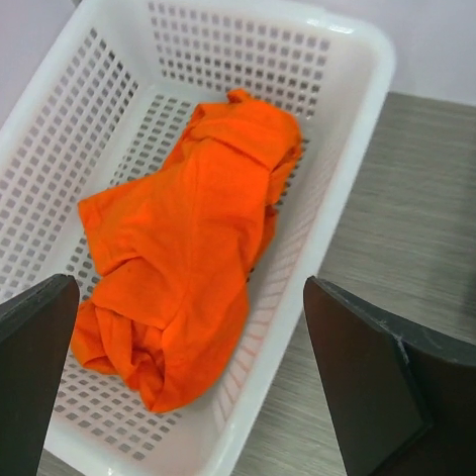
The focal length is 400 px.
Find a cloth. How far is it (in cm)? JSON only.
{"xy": [179, 235], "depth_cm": 30.5}
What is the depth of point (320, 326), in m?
0.131
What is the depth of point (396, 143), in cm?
35.5
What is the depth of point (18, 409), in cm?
10.1
